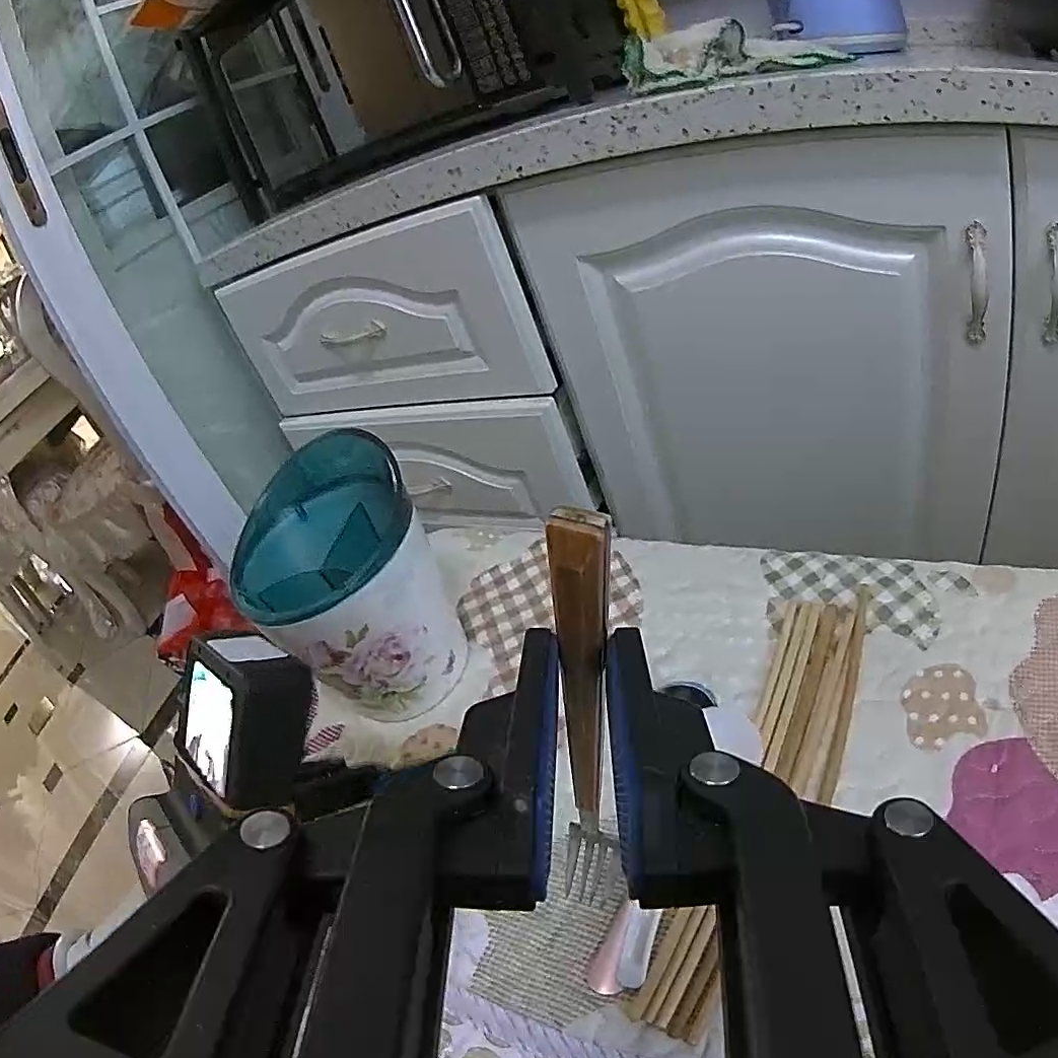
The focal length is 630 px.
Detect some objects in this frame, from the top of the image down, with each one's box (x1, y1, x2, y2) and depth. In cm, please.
- green and white cloth: [623, 18, 853, 93], 43.3 cm
- teal and white bucket: [230, 429, 468, 721], 34.4 cm
- wooden chopstick: [755, 602, 813, 742], 29.0 cm
- wooden chopstick: [762, 605, 820, 773], 31.4 cm
- wooden chopstick: [767, 606, 837, 780], 32.0 cm
- wooden chopstick: [787, 617, 853, 799], 26.3 cm
- wooden chopstick: [656, 907, 717, 1030], 19.9 cm
- wooden chopstick: [627, 908, 700, 1025], 21.0 cm
- wooden chopstick: [667, 932, 720, 1039], 18.5 cm

